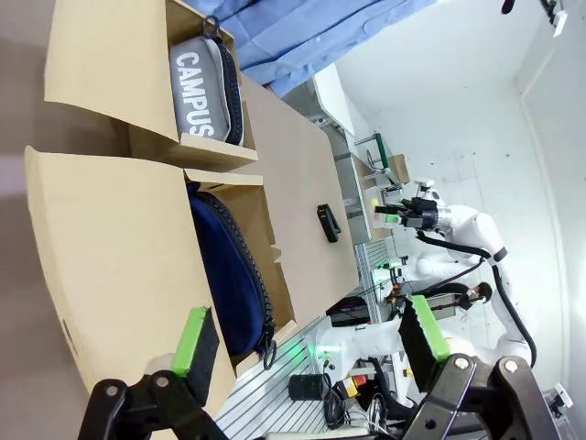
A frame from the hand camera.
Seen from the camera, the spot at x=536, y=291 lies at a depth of 9.3 feet.
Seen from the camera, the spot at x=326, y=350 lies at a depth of 3.3 feet.
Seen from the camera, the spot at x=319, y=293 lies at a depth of 2.8 feet.
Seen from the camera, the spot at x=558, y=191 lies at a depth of 8.7 feet.
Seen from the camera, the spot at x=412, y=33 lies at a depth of 7.5 feet.
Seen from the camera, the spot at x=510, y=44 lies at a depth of 7.6 feet.
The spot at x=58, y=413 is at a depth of 0.7 feet.
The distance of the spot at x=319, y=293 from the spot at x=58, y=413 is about 2.2 feet.
